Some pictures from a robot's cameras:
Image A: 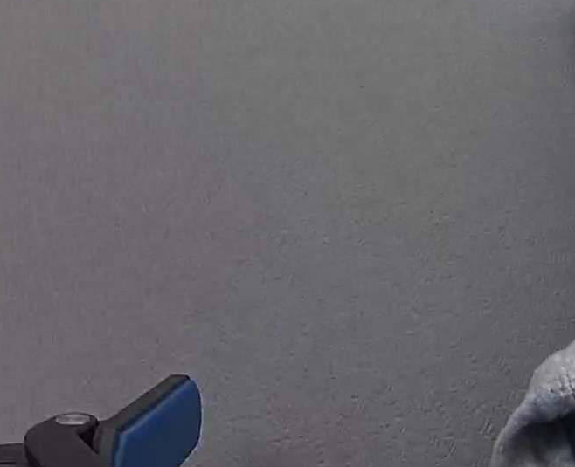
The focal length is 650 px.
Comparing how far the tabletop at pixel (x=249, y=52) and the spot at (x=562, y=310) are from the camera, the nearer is the spot at (x=562, y=310).
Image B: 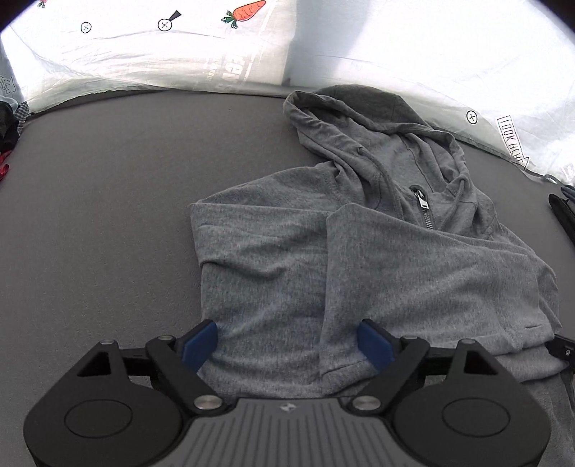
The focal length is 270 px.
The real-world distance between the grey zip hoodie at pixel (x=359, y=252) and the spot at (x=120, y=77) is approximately 52.9 cm.
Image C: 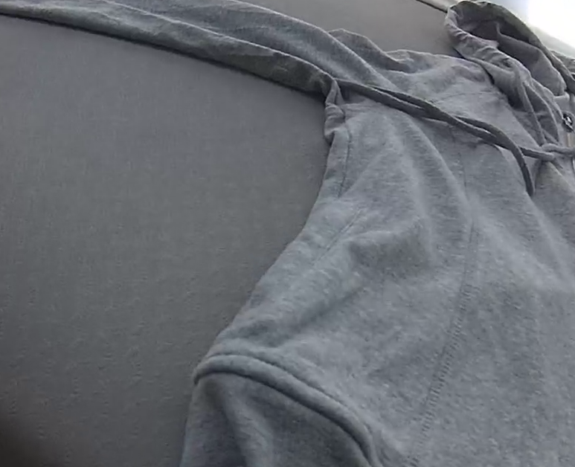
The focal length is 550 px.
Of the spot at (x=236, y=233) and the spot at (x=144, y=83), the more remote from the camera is the spot at (x=144, y=83).
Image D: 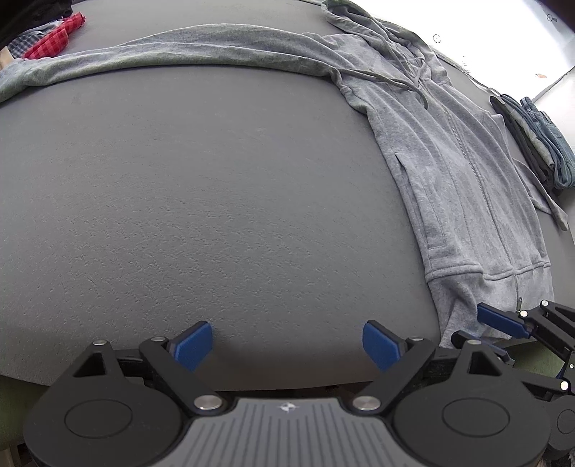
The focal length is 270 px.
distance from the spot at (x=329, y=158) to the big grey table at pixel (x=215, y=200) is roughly 10.7 cm
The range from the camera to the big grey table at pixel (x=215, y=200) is 17.7 cm.
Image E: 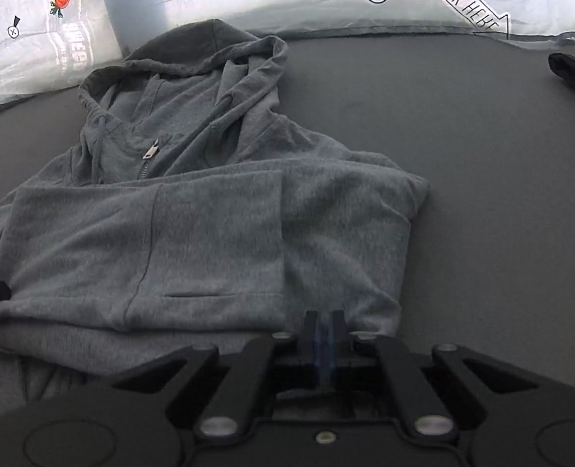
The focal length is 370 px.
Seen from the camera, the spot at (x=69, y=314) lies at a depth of 14.2 cm.
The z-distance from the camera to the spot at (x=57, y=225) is 18.9 cm.
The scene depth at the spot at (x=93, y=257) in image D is 14.1 cm.
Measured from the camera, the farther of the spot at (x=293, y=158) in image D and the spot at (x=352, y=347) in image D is the spot at (x=293, y=158) in image D.
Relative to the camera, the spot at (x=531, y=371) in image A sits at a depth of 15.8 cm.
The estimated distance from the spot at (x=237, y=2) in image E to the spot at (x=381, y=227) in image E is 38.9 cm.
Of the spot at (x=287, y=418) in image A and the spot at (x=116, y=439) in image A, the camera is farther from the spot at (x=287, y=418) in image A.
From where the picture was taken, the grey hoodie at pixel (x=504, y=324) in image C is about 24.6 cm away.
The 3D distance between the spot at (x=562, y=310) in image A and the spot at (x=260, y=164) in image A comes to 10.2 cm.
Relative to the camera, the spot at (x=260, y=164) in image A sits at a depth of 20.7 cm.
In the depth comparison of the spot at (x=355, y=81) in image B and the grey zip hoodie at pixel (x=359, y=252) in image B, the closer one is the grey zip hoodie at pixel (x=359, y=252) in image B.
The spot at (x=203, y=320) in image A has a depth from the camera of 18.6 cm.
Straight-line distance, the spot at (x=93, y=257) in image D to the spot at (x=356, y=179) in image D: 21.2 cm.
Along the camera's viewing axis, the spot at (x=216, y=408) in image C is 17.2 cm out.
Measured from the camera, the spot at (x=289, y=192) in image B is 22.8 cm away.
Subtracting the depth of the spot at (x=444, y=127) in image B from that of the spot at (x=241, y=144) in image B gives -10.4 cm.
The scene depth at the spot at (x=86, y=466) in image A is 8.6 cm.
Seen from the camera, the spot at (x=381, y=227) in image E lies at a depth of 16.0 cm.
